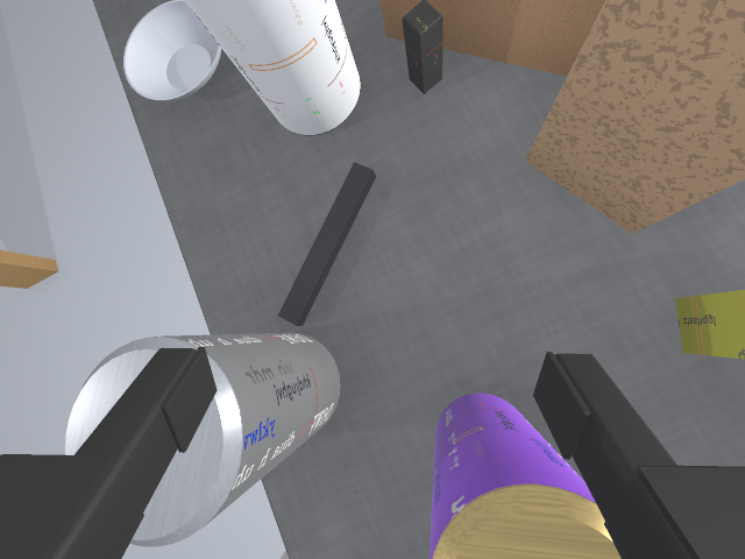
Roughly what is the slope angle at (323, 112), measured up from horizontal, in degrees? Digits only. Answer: 90
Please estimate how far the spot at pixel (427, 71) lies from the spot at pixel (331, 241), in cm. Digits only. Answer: 12
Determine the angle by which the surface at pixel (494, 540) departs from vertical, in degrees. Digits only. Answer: 90
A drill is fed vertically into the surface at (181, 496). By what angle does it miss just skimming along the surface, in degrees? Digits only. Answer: 90
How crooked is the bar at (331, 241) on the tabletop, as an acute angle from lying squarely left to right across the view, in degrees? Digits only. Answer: 64
